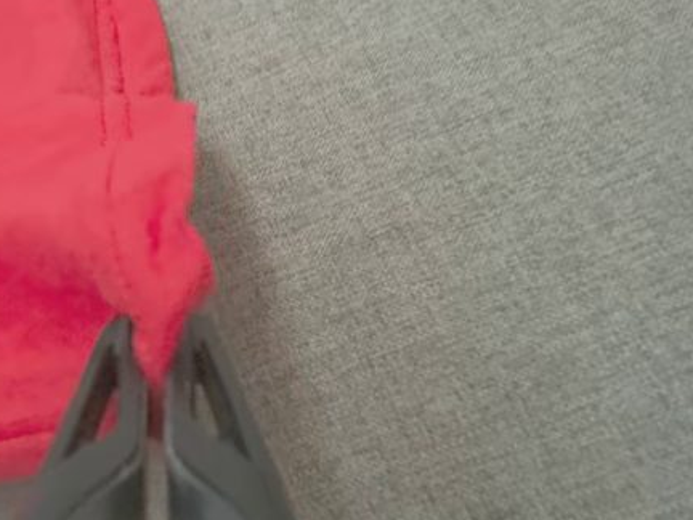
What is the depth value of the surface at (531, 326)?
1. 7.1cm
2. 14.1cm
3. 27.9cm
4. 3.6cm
2
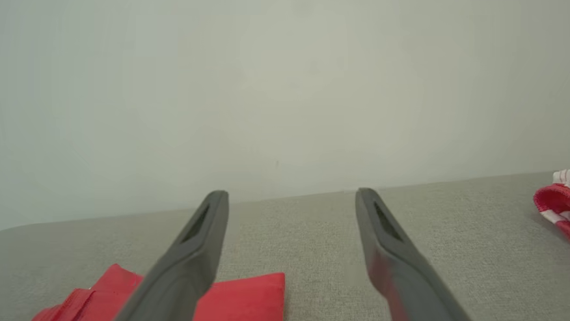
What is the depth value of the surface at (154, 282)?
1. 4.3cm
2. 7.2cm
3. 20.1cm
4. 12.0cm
2
